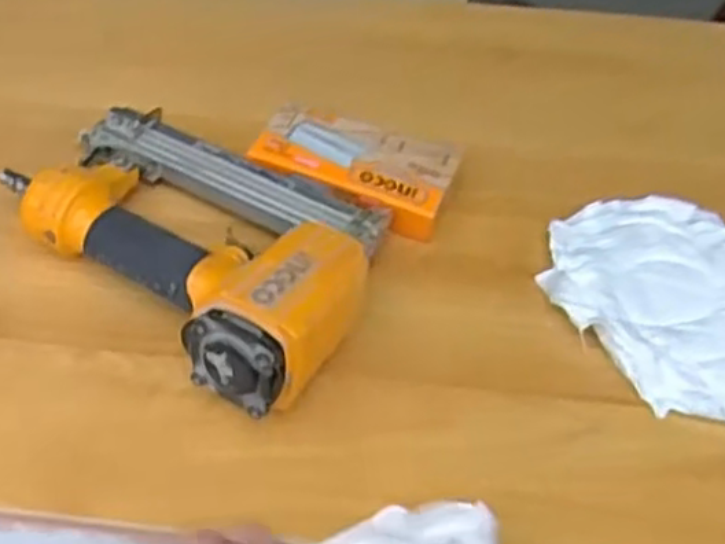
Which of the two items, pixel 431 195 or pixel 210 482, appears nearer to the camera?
pixel 210 482

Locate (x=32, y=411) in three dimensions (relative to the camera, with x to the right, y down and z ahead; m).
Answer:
(-0.175, 0.075, 0.471)

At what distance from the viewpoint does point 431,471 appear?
510 millimetres

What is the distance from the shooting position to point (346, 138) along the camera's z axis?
614 millimetres

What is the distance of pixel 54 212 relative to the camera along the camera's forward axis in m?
0.508

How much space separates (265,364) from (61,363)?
129 millimetres

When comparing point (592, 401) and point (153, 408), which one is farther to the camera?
point (592, 401)

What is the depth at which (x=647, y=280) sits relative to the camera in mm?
584

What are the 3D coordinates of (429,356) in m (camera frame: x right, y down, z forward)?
(0.036, 0.048, 0.541)

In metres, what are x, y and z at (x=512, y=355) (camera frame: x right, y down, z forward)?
(0.083, 0.047, 0.547)

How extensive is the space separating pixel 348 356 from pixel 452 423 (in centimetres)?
6.7

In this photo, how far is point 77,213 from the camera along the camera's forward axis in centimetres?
51.1

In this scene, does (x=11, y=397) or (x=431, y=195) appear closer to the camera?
(x=11, y=397)

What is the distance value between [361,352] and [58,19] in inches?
14.77

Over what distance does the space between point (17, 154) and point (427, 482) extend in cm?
34.8

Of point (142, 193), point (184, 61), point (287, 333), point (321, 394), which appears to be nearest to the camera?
point (287, 333)

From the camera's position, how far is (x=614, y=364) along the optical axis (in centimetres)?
54.5

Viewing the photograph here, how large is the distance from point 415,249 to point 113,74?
29.0 centimetres

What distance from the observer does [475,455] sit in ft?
1.689

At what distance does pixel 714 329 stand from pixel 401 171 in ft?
0.659

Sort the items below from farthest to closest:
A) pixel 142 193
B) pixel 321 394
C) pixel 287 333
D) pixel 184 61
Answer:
1. pixel 184 61
2. pixel 142 193
3. pixel 321 394
4. pixel 287 333

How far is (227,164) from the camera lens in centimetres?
58.3

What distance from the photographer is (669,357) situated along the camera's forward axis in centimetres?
54.6
